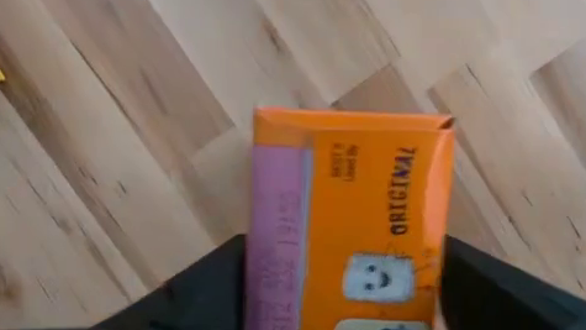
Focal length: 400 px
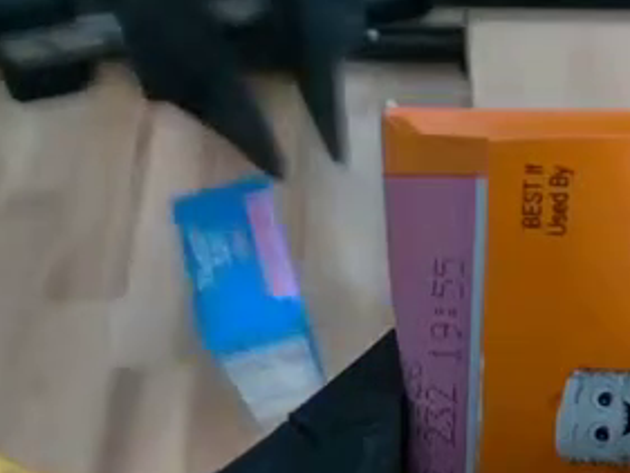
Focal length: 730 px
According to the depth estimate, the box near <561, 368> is 7.2cm from the camera.
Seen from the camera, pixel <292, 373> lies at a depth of 35.1cm.
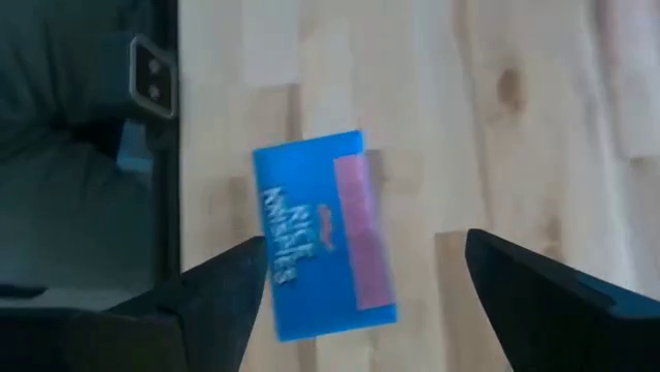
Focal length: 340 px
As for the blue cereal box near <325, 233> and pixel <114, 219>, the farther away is pixel <114, 219>.
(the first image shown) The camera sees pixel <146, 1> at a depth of 20.5cm.
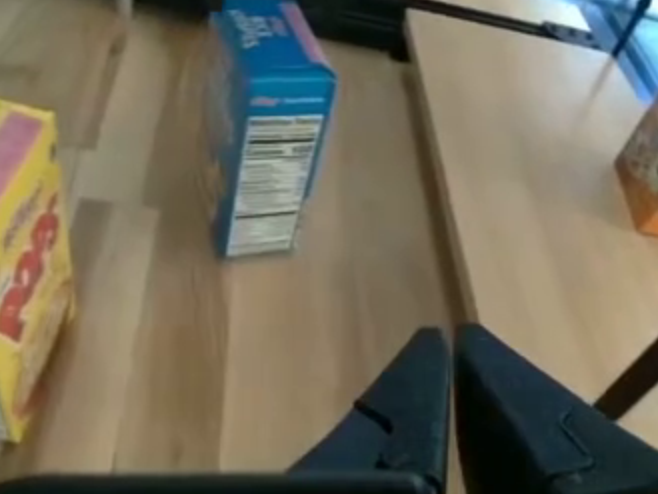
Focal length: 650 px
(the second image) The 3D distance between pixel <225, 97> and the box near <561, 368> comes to 22.5cm.
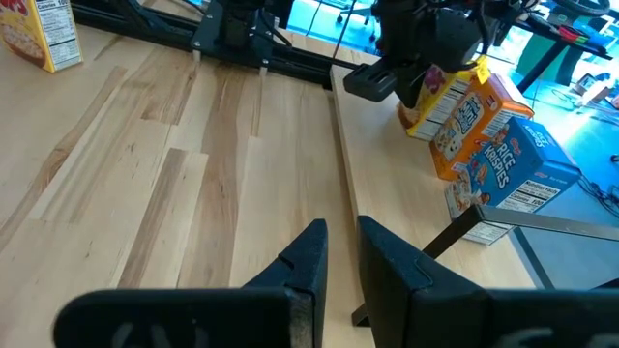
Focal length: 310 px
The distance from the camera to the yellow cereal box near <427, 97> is 42.2cm.
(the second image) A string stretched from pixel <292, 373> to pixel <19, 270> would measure 20.4cm.
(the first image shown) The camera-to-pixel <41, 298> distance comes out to 21.3cm.
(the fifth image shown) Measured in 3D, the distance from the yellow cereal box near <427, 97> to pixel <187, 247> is 34.7cm.
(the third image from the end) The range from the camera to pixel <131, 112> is 21.4cm.
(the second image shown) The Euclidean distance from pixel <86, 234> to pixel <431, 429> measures 42.4cm.
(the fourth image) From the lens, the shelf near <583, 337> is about 32.6cm away.
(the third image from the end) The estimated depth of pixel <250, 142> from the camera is 25.1cm.
